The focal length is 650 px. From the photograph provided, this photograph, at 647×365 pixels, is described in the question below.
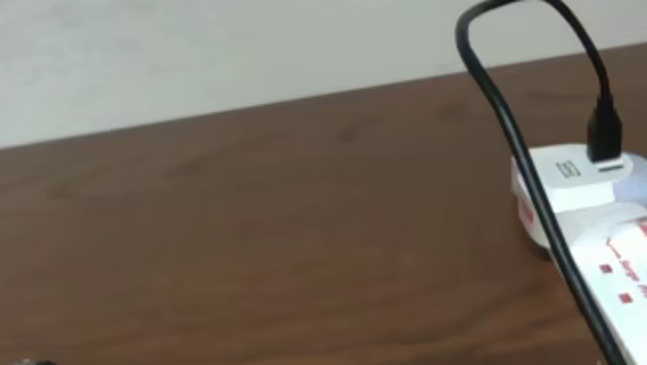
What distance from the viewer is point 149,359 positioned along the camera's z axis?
357 mm

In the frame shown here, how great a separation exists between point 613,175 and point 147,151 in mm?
397

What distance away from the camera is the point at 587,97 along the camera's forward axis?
526 millimetres

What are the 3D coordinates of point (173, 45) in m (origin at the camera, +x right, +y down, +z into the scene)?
(-0.136, -0.125, 0.600)

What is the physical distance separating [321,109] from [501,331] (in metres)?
0.318

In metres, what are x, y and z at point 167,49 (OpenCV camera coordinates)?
(-0.141, -0.122, 0.602)

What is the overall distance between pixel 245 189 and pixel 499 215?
0.192 meters

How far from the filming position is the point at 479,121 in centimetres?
52.0

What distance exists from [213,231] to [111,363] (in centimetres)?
12.1

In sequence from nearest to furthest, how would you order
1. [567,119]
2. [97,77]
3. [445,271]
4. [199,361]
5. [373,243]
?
[199,361] → [445,271] → [373,243] → [567,119] → [97,77]

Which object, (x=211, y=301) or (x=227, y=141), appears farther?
(x=227, y=141)

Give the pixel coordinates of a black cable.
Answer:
(603,141)

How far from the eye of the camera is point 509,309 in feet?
1.100

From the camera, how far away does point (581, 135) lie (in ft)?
1.552

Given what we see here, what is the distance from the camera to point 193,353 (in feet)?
1.157

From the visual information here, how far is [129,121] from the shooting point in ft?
2.088

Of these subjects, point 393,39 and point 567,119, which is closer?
point 567,119

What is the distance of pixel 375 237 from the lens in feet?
1.351
